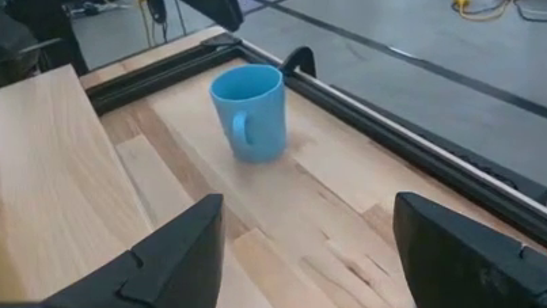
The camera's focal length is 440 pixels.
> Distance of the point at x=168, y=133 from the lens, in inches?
25.2 in, roughly.
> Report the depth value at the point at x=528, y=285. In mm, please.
Maybe 62 mm.
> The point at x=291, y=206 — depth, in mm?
489 mm or so.
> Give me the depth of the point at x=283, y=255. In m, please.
Maybe 0.439 m.
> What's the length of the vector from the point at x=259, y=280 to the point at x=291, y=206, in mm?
Looks like 97 mm.
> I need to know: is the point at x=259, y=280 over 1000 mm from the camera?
no
